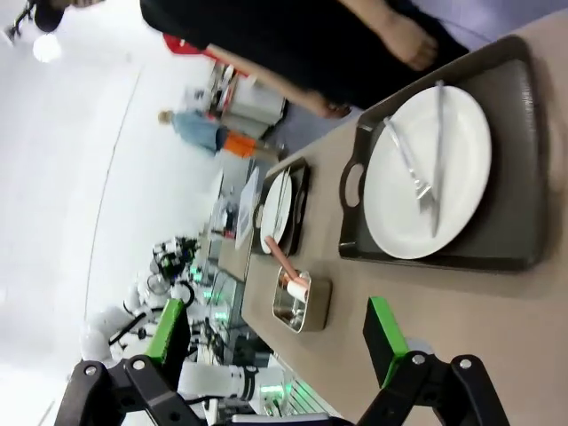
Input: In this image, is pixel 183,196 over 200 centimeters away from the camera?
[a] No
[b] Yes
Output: b
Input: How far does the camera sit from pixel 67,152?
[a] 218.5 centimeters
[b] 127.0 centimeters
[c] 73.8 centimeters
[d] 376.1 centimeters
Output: d
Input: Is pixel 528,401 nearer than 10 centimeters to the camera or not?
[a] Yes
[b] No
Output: b
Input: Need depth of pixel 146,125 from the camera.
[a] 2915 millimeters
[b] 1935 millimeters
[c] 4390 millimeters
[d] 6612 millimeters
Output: c
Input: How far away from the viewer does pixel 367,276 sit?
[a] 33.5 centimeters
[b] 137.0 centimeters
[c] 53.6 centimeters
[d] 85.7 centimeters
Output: c
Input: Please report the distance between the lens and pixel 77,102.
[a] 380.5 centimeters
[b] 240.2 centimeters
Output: a
